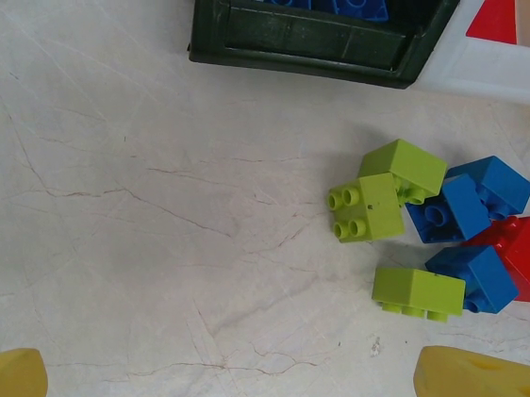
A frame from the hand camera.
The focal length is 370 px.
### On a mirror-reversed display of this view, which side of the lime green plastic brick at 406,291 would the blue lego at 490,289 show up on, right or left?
Left

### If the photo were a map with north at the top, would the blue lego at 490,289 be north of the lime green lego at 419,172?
No

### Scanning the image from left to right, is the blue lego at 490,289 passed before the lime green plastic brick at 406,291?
No

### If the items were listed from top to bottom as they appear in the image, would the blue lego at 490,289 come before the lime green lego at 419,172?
No

